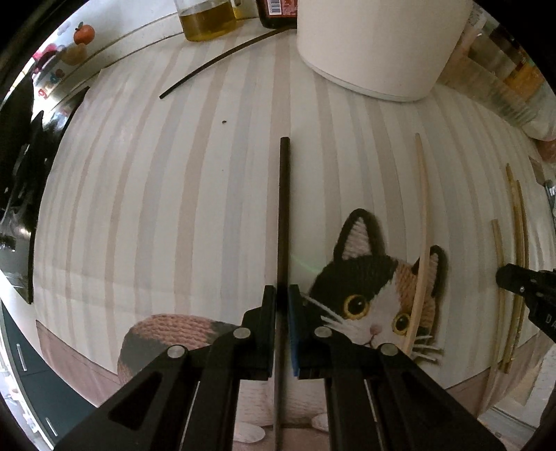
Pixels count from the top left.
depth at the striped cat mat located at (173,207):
5.8 in
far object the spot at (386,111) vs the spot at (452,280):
The spot at (386,111)
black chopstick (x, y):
(284,207)
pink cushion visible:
No
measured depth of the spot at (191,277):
5.3 in
